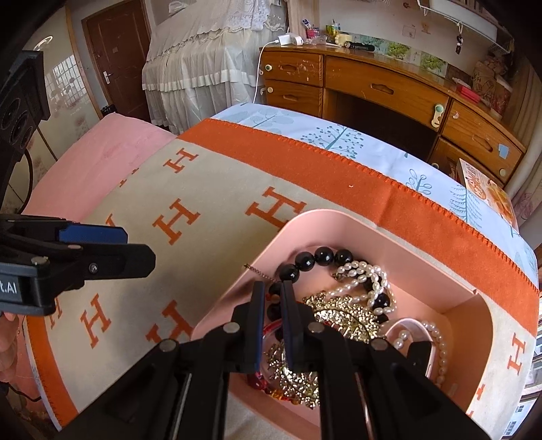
What is the true 3D distance from the pink tray at (x=338, y=220) to the glittering gold-coloured metal comb at (x=345, y=313)?
A) 6 centimeters
B) 20 centimeters
C) 11 centimeters
=> A)
How far from the desk at (x=379, y=88) is the spot at (x=326, y=203)?
A) 68 centimeters
B) 36 centimeters
C) 128 centimeters
=> A)
The pink tray at (x=338, y=220) — depth?
A) 14 centimeters
B) 21 centimeters
=> A)
Give me the depth of the desk at (x=379, y=88).
A) 83 centimeters
B) 129 centimeters
C) 53 centimeters
=> C)
